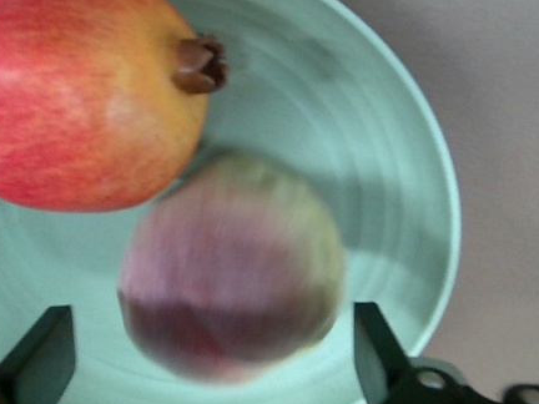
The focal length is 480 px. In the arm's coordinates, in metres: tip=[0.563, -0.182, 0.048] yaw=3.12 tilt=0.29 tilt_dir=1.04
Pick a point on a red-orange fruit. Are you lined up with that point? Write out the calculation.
Red-orange fruit: at (70, 87)
Spot straight below the gripper: (214, 316)
Gap right in the image ~ -0.033 m
Gap up in the image ~ 0.082 m
Image right, in the arm's axes = (cos(yaw), sin(yaw)) = (cos(3.12), sin(3.12)) = (-1.000, 0.022)
Image up, in the arm's axes = (-sin(yaw), cos(yaw)) = (-0.022, -1.000)
Move = gap right * image right + gap up * image up = -0.033 * (-1.000, 0.022) + 0.082 * (-0.022, -1.000) = (0.031, -0.083) m
Target = tip + move = (0.563, -0.182) + (0.031, -0.083) = (0.594, -0.265) m
Distance to move = sqrt(0.031**2 + (-0.083)**2) = 0.089 m
Lined up (within 0.02 m)? 0.089 >= 0.02, so no
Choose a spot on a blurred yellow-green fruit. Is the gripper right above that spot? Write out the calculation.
Blurred yellow-green fruit: at (231, 269)
Spot straight below the gripper: (214, 316)
Gap right in the image ~ 0.008 m
Gap up in the image ~ 0.028 m
Image right, in the arm's axes = (cos(yaw), sin(yaw)) = (cos(3.12), sin(3.12)) = (-1.000, 0.022)
Image up, in the arm's axes = (-sin(yaw), cos(yaw)) = (-0.022, -1.000)
Move = gap right * image right + gap up * image up = 0.008 * (-1.000, 0.022) + 0.028 * (-0.022, -1.000) = (-0.009, -0.028) m
Target = tip + move = (0.563, -0.182) + (-0.009, -0.028) = (0.554, -0.210) m
Distance to move = sqrt((-0.009)**2 + (-0.028)**2) = 0.029 m
Lined up (within 0.02 m)? 0.029 >= 0.02, so no
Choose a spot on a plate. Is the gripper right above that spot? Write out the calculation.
Plate: at (368, 125)
Spot straight below the gripper: (214, 316)
Gap right in the image ~ 0.050 m
Gap up in the image ~ 0.057 m
Image right, in the arm's axes = (cos(yaw), sin(yaw)) = (cos(3.12), sin(3.12)) = (-1.000, 0.022)
Image up, in the arm's axes = (-sin(yaw), cos(yaw)) = (-0.022, -1.000)
Move = gap right * image right + gap up * image up = 0.050 * (-1.000, 0.022) + 0.057 * (-0.022, -1.000) = (-0.051, -0.056) m
Target = tip + move = (0.563, -0.182) + (-0.051, -0.056) = (0.512, -0.238) m
Distance to move = sqrt((-0.051)**2 + (-0.056)**2) = 0.076 m
Lined up (within 0.02 m)? 0.076 >= 0.02, so no
